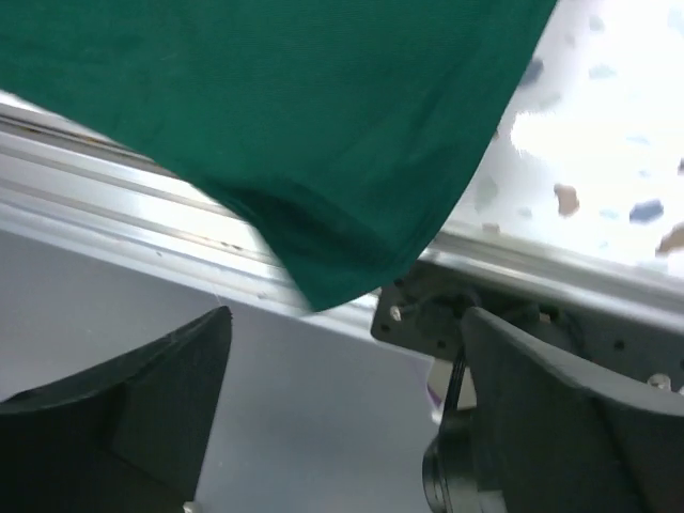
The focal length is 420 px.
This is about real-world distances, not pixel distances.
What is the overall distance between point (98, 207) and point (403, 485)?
0.355 m

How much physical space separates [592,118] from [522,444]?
175 millimetres

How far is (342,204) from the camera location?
0.832 ft

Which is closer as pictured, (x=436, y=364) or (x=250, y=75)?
(x=250, y=75)

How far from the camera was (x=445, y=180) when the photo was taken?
0.774 ft

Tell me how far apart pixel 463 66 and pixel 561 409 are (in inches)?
6.98

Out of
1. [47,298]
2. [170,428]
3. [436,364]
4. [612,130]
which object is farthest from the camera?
[47,298]

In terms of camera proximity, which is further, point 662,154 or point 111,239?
point 111,239

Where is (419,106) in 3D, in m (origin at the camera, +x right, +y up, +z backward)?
(0.036, 0.083, -0.221)

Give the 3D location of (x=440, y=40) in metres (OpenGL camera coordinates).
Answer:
(0.043, 0.107, -0.201)

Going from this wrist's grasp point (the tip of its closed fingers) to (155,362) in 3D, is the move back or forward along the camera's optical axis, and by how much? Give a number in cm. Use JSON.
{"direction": "back", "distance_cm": 5.9}

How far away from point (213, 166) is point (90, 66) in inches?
3.72

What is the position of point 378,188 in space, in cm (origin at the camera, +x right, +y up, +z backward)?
(1.6, 4.4, -24.6)

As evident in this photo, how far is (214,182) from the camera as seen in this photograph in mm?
269

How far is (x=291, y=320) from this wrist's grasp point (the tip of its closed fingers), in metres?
0.180

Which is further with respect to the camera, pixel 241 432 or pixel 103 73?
pixel 241 432

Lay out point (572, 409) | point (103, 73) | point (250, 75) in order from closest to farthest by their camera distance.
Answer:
point (572, 409), point (250, 75), point (103, 73)

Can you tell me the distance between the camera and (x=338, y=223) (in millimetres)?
262

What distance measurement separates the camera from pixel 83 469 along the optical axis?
0.217 feet

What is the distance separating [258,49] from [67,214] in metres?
0.208

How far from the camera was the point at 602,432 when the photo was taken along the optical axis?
66mm

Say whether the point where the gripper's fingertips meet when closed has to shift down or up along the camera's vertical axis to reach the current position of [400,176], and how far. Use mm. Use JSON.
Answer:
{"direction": "up", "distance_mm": 67}

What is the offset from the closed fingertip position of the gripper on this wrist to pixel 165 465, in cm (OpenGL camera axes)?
(-4.0, -2.8, 5.5)

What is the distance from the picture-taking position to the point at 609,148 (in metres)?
0.210

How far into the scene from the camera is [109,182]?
0.294 metres

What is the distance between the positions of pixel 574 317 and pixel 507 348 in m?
0.185

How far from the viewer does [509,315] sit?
0.846ft
